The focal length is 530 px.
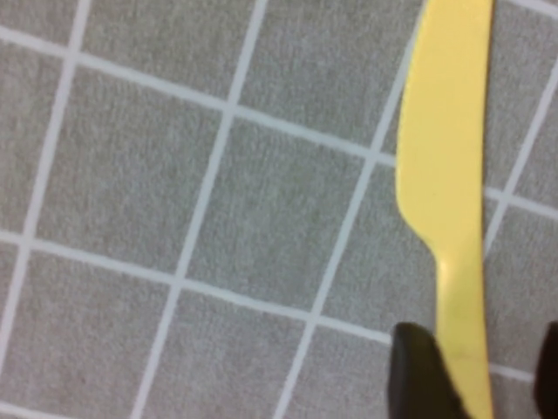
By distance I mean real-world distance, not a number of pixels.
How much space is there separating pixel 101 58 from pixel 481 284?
0.375 ft

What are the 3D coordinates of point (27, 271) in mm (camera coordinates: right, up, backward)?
(-63, -13, -135)

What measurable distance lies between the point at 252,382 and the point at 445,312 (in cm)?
5.7

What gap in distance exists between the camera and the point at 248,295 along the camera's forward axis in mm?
142

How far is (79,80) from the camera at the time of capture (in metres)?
0.125

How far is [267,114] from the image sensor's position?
0.430 feet

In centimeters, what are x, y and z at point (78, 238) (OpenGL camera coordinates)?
(-5.0, -0.4, -13.5)

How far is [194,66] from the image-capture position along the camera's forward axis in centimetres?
12.7

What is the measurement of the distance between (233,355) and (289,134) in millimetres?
62

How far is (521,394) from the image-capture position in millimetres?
157

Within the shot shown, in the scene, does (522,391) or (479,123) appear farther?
(522,391)

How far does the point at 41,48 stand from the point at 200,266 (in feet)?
0.210

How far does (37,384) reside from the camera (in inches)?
5.62

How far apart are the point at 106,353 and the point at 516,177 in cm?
11.8

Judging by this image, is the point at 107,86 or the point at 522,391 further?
the point at 522,391

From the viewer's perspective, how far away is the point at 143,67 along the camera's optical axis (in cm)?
12.6

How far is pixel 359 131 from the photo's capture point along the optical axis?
13.4cm

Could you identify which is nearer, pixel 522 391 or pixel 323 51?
pixel 323 51

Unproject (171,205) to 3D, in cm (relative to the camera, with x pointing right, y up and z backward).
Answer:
(-2.7, 0.4, -13.4)

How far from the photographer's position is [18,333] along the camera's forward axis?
0.456 feet
